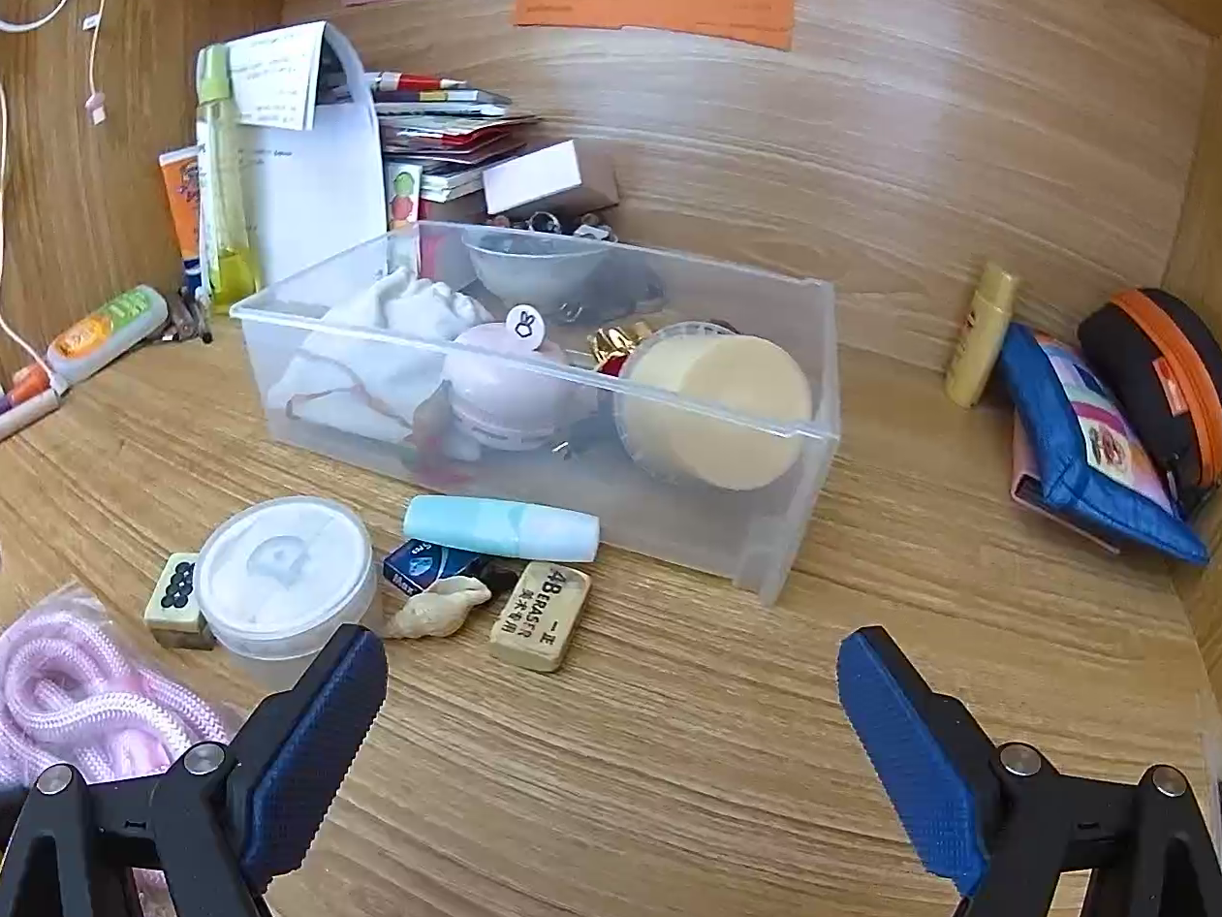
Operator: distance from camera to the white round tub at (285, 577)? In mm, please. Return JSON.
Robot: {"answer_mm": 169}
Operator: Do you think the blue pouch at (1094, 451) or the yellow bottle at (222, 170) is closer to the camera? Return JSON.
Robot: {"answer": "blue pouch"}
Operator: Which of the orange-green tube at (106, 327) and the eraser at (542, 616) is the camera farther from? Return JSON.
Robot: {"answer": "orange-green tube"}
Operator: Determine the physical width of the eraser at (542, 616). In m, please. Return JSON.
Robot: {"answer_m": 0.025}
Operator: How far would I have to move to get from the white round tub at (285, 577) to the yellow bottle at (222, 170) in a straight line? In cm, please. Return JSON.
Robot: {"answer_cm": 35.0}
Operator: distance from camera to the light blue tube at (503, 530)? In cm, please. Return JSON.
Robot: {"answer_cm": 20.9}
